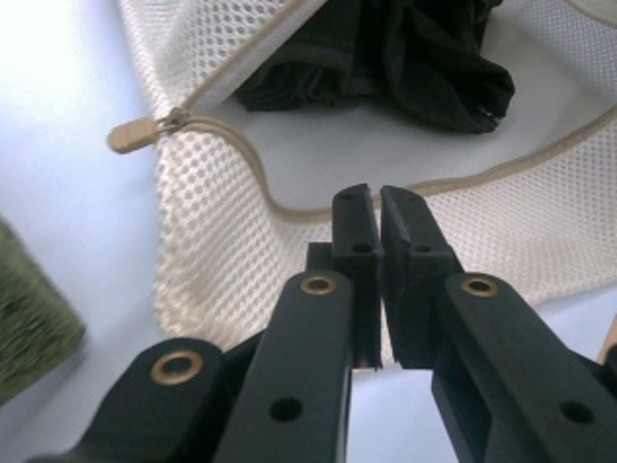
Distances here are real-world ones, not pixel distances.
Say how far pixel column 414, row 168 is from pixel column 401, row 333. Reply in plain English.
=> It's about 16.1 cm.
Compute the depth of the dark garment located at column 401, row 57 in camera coordinates. Reply in plain English.
=> The dark garment located at column 401, row 57 sits about 24.2 cm away.
When you look at this photo, can you tell me which of the two, pixel column 202, row 135 or pixel column 559, row 307, is positioned farther away from the camera that took it? Reply in plain English.
=> The farther one is pixel column 559, row 307.
How far is pixel column 414, row 168 from where the picture was taken? Reply in plain English.
=> Looks like 23.2 cm.
Could you check if pixel column 498, row 254 is closer to the camera than 9 cm? Return a boolean.
=> False
How much distance lies between pixel column 559, row 307 and the dark garment located at column 401, row 57, point to point? Reply in plain English.
=> The distance is about 16.0 cm.
Pixel column 395, row 92 is how far from the camera? Reply in plain English.
=> I'd estimate 24.5 cm.
Which is closest to the camera between pixel column 401, row 333 and pixel column 526, row 272? Reply in plain English.
=> I'd say pixel column 401, row 333.
